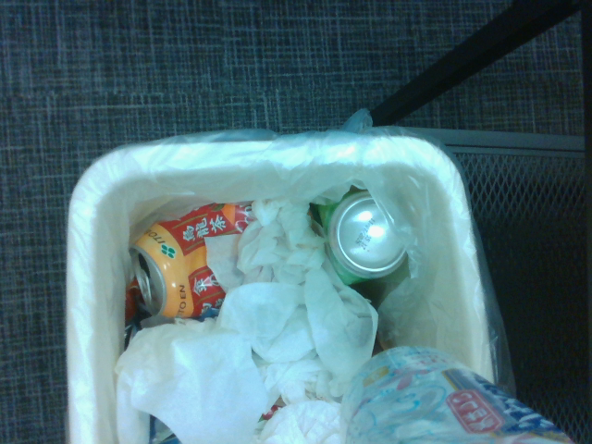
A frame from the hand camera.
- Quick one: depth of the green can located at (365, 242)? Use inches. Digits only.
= 15.6
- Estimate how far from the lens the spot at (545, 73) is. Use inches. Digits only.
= 34.0
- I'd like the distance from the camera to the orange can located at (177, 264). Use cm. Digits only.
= 42.6
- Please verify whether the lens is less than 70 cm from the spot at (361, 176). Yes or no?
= yes
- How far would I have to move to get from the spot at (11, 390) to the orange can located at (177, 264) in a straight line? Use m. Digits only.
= 0.426
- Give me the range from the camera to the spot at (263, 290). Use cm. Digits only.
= 43.8
